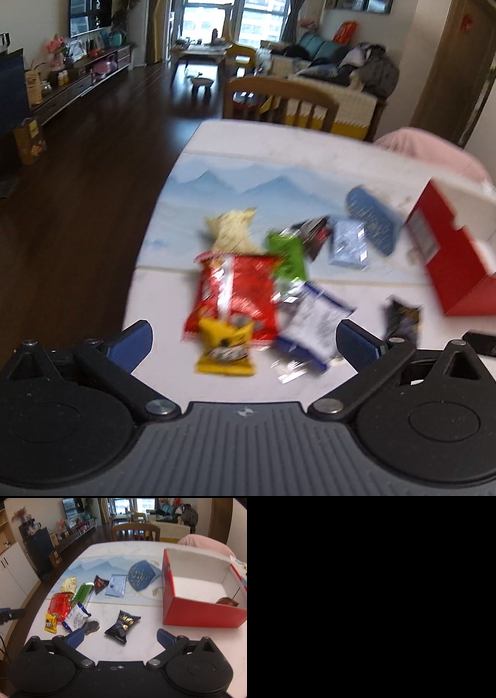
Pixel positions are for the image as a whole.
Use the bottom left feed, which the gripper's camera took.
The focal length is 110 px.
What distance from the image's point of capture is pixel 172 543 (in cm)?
170.4

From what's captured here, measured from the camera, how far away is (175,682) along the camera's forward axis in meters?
0.039

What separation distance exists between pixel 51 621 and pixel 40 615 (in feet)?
0.336

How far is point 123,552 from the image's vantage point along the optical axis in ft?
1.761

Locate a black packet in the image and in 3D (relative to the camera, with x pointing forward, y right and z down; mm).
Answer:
(124, 626), at (257, 7, 53)

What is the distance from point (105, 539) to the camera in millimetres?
2726

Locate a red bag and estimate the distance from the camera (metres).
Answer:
[60,604], 0.312 metres

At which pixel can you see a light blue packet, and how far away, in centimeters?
(116, 586), 36.5 centimeters

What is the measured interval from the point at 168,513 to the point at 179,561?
2.452 m

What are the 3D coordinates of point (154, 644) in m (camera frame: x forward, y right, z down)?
(0.249, 0.077, 0.098)

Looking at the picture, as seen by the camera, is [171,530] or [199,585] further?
[171,530]

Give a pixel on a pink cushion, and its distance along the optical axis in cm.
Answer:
(205, 544), 60.8 cm

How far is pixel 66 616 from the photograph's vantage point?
29.3 cm

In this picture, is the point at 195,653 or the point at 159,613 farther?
the point at 159,613

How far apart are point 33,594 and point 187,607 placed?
87.22 inches

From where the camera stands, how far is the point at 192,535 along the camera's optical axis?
0.647 metres

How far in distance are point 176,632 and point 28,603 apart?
2.134 m

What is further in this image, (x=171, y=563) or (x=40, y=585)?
(x=40, y=585)

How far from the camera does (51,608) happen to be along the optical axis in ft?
1.034

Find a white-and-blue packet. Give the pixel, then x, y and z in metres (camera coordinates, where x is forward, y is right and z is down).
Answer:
[77,617], at (0.281, -0.116, 0.038)

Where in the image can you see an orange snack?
[226,602]

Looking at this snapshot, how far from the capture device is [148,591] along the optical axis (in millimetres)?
355

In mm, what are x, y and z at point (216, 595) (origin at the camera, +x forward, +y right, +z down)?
(309, 339, -27)
